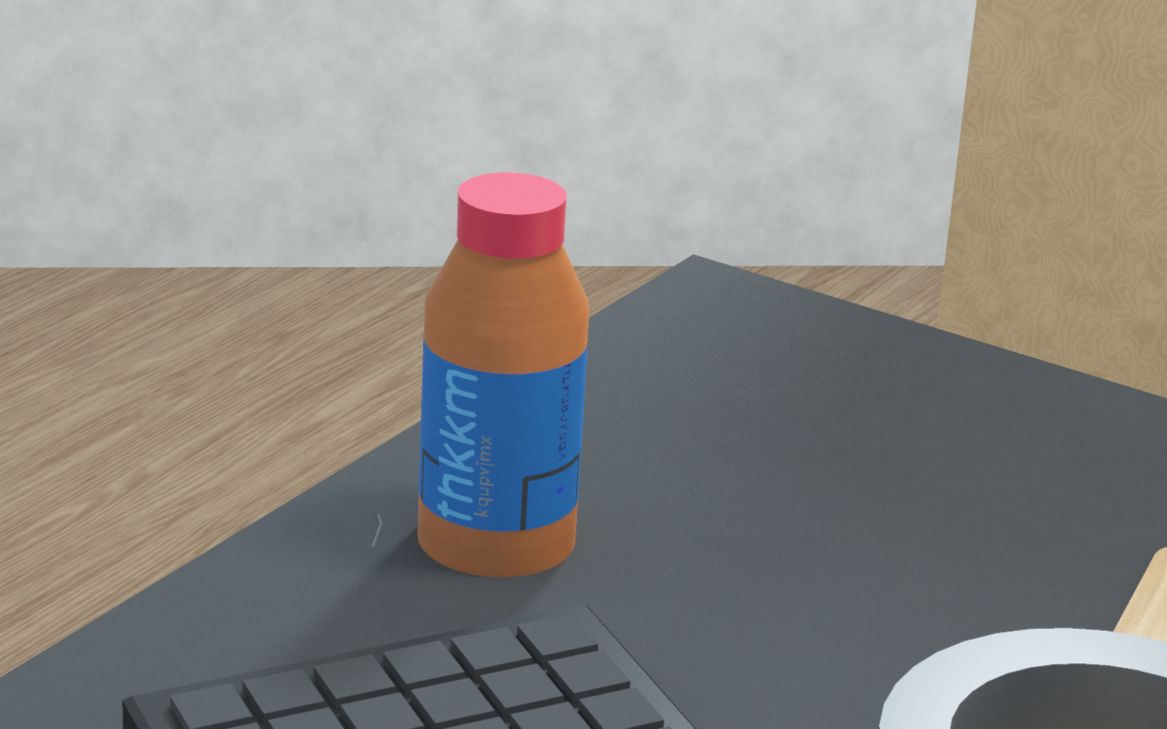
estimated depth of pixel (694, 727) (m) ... 0.688
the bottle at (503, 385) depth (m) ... 0.752
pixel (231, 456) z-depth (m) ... 2.694
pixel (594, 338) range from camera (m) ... 0.924
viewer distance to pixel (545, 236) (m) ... 0.745
